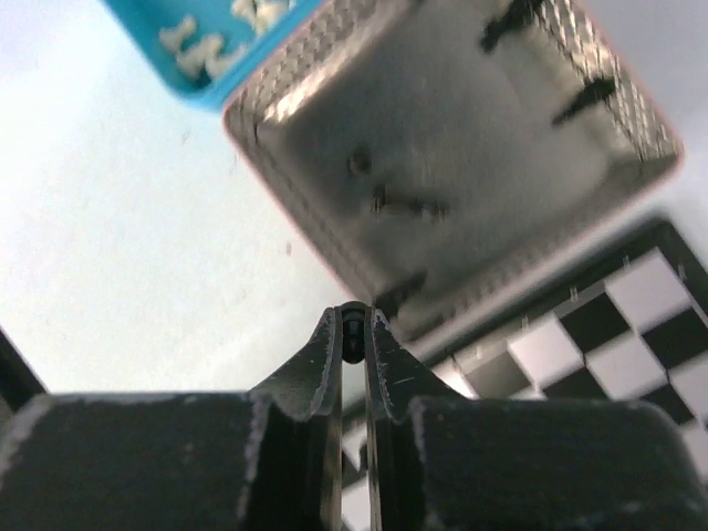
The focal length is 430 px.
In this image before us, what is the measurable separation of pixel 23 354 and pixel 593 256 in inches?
17.03

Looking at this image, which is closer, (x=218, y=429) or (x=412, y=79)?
(x=218, y=429)

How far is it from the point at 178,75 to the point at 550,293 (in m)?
0.252

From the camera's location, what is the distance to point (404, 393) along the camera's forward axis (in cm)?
7.7

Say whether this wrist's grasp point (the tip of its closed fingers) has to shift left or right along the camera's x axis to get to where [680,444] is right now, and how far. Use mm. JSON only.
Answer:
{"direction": "right", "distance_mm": 25}

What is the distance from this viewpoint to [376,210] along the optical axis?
0.269m

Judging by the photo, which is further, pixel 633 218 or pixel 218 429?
pixel 633 218

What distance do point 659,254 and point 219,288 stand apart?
0.273 meters

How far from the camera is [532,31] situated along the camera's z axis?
0.236 m

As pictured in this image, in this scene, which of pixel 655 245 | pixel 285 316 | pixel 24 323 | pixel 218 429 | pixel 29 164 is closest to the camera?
pixel 218 429

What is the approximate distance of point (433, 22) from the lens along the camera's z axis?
0.247 m

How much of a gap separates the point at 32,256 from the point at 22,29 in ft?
0.538

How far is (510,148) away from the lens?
250 millimetres

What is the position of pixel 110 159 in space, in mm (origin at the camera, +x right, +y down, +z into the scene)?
(-179, -78, 308)

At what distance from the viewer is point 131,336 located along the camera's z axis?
1.081 feet

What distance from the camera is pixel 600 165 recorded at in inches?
9.47

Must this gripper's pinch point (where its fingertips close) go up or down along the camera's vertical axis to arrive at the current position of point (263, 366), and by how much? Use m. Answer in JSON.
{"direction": "down", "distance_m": 0.054}

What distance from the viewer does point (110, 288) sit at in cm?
32.6

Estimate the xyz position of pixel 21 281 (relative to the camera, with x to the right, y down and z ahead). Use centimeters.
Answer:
(-27.0, 1.1, 34.2)

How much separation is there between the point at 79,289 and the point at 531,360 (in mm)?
330

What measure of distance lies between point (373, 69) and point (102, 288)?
0.254 m

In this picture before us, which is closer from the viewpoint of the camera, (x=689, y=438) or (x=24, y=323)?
(x=689, y=438)

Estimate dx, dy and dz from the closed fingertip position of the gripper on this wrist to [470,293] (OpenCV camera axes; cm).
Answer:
(6.9, -0.1, 11.2)

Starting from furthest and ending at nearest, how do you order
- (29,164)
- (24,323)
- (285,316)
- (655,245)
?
1. (24,323)
2. (29,164)
3. (285,316)
4. (655,245)

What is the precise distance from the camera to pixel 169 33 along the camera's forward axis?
269mm

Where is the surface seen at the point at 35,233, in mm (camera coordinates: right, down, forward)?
(-251, -27, 332)

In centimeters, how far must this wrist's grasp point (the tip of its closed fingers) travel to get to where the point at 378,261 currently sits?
12.9
